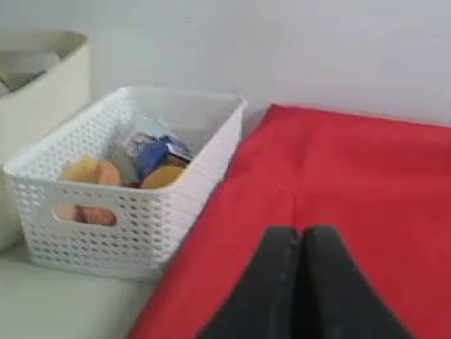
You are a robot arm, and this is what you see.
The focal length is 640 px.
**Would the basket seen at (133,249) make it through a 30 cm-wide passage? Reply YES or NO.**
YES

